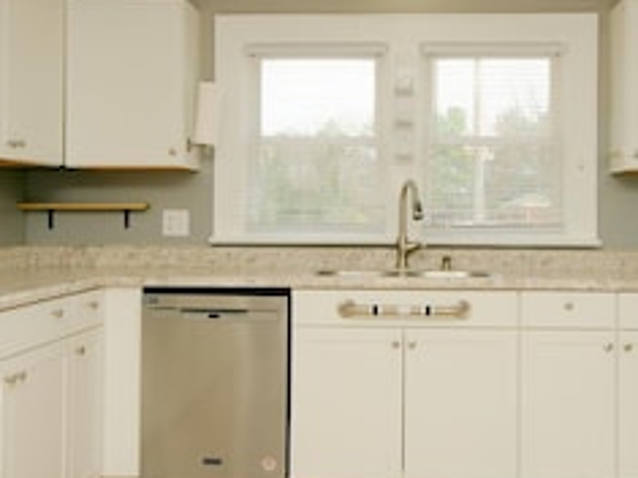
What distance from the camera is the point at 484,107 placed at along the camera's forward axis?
3835 mm

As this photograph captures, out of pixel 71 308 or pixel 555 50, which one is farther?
pixel 555 50

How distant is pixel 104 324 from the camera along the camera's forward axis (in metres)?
3.40

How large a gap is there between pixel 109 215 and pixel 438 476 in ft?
6.67

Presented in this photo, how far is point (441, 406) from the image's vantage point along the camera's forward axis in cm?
328

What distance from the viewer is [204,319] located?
3.35 metres

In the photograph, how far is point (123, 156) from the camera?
367cm

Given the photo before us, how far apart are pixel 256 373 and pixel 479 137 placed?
5.16 feet

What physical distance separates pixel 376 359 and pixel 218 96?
1492mm

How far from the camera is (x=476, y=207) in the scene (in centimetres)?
383

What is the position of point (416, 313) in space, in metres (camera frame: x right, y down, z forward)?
(0.41, 0.31, 3.28)

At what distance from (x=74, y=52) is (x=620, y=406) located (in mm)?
2859

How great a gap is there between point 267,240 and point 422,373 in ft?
3.57

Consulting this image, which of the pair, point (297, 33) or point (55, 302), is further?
point (297, 33)

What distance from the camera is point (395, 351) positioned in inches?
130

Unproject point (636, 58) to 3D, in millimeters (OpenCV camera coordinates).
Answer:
(1432, -814, 3421)

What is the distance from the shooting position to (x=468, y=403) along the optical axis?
128 inches

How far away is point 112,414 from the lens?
341 centimetres

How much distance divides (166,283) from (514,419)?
1.55 meters

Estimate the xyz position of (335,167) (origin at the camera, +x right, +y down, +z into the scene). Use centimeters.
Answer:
(9, -36, 391)

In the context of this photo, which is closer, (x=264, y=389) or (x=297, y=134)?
(x=264, y=389)
